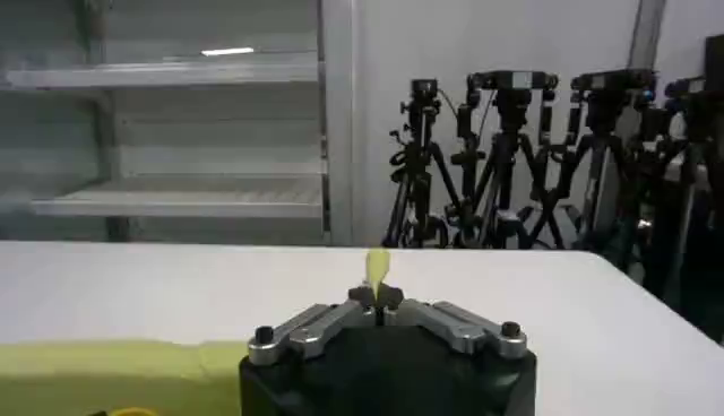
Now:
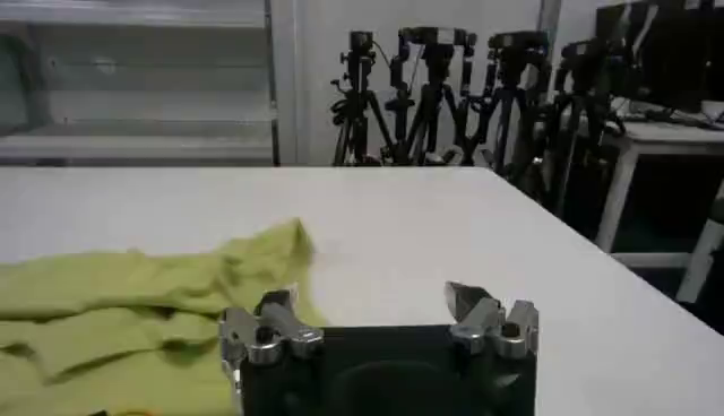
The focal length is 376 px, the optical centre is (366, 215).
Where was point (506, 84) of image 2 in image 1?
[596, 130]
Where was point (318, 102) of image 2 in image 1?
[376, 150]
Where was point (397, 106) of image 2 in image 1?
[464, 159]
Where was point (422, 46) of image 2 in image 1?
[494, 92]
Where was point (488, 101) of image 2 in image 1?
[571, 149]
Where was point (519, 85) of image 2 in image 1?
[614, 131]
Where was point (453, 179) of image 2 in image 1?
[548, 270]
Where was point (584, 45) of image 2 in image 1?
[699, 82]
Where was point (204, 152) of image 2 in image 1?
[252, 211]
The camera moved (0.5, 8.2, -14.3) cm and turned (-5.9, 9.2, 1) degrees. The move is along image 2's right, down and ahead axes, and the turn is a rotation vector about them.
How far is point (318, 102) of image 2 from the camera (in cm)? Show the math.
Same point in image 1: (376, 150)
Lens distortion: small
With the camera's turn undone = (376, 150) rotated by (5.9, -9.2, -1) degrees = (313, 109)
Parallax in y = 109 - 102 = 7 px, too small to triangulate
Depth: about 162.9 cm
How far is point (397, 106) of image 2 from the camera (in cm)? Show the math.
Same point in image 1: (464, 159)
Lens distortion: small
With the camera's turn undone = (464, 159) rotated by (5.9, -9.2, -1) degrees = (402, 120)
Parallax in y = 120 - 106 = 14 px
Pixels from centre = 120 - 215 = -95 px
Depth = (focal length * move down - pixels from centre * move ahead) / parallax = (376 * 8.2 - (-95) * (-14.3)) / 14 = (3083.2 - 1358.5) / 14 = 1724.7 / 14 = 123.2 cm
